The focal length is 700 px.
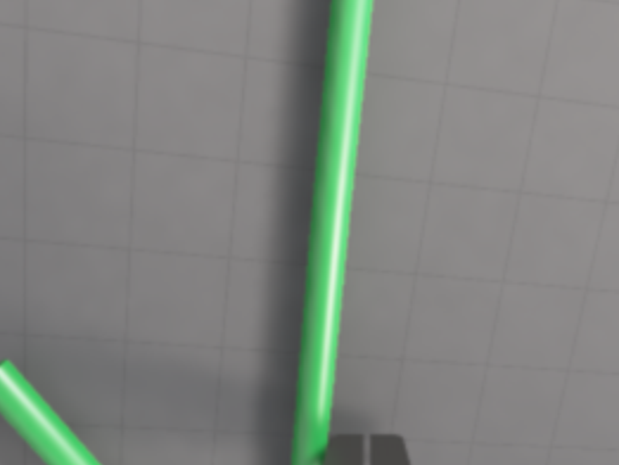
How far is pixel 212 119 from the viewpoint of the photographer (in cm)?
10.1

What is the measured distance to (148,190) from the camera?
0.335 ft

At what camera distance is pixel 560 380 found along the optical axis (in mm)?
114

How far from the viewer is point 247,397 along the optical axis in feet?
0.362

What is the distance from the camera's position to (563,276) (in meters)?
0.110

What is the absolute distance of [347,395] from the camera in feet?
0.366

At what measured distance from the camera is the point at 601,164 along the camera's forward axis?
0.351ft
